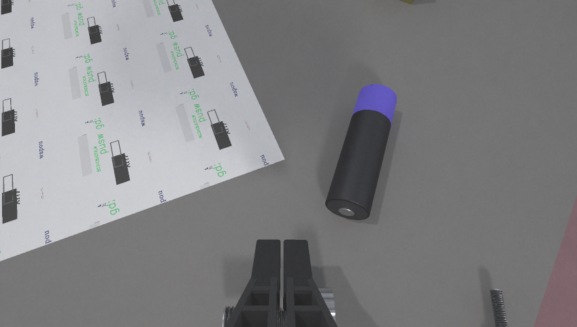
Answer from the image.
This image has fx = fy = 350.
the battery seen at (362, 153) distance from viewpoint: 16.6 cm
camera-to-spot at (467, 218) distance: 17.2 cm
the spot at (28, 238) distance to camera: 17.0 cm
